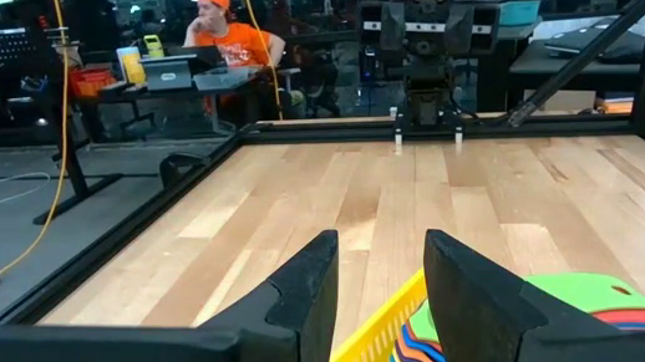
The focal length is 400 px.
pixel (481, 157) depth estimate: 63.7 cm.
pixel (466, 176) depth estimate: 57.7 cm.
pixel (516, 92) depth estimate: 100.4 cm.
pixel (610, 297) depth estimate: 21.7 cm.
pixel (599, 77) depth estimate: 89.5 cm.
